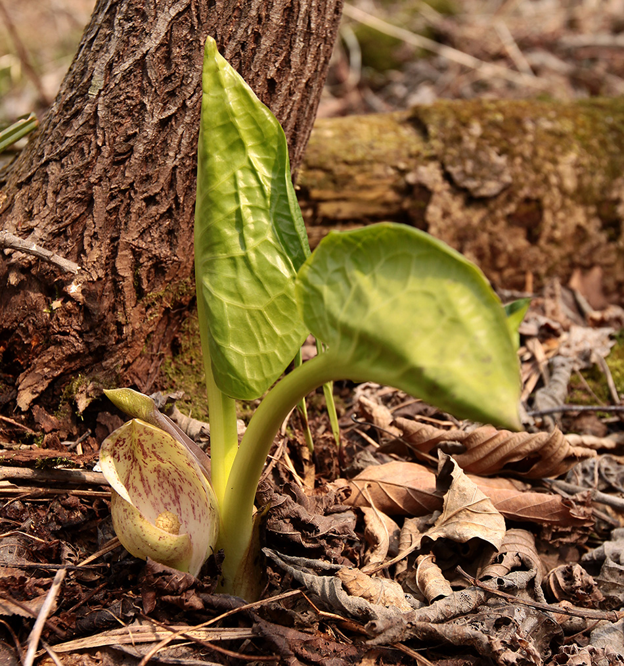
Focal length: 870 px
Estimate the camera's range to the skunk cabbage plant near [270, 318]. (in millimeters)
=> 460 mm.
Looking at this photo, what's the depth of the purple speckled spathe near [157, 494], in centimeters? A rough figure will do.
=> 47 cm.
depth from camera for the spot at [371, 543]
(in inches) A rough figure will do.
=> 21 in.
